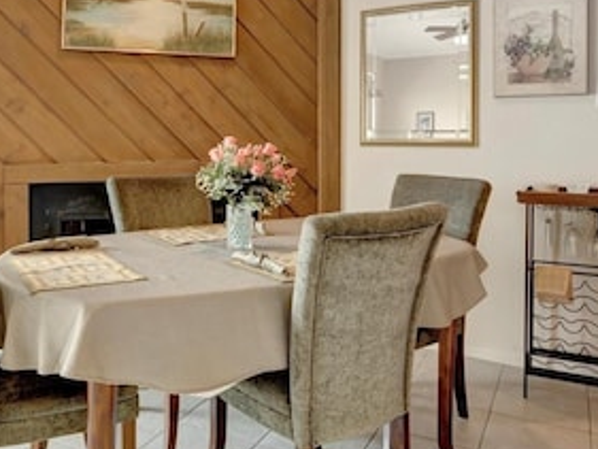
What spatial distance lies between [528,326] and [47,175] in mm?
2447

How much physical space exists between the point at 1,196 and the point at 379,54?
2.24 meters

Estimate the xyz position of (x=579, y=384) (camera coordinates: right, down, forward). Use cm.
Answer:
(129, 71, 318)

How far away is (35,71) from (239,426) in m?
2.01

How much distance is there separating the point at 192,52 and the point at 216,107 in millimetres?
343

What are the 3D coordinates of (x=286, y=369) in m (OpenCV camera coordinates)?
(-0.05, 0.39, 1.77)

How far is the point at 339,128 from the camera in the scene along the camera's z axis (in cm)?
363

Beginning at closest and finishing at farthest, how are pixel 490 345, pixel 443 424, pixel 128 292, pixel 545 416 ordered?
pixel 128 292, pixel 443 424, pixel 545 416, pixel 490 345

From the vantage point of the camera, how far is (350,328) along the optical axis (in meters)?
1.70

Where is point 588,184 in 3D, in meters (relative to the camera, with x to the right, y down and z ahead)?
(1.40, -0.23, 3.19)

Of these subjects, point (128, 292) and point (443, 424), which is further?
point (443, 424)

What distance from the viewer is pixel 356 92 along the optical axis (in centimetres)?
360

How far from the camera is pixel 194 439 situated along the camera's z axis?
253cm

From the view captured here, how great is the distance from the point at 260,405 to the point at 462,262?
895 mm

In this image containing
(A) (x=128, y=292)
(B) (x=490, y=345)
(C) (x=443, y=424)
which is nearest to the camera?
(A) (x=128, y=292)

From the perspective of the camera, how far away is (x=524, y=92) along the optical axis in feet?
10.6

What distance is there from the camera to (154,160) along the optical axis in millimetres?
3299

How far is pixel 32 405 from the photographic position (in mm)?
1640

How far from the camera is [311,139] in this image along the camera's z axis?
3.64 meters

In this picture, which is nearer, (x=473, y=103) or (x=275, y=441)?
(x=275, y=441)

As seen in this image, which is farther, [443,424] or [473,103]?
[473,103]

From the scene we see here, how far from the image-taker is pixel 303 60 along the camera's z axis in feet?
11.7

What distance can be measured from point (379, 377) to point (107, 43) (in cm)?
227
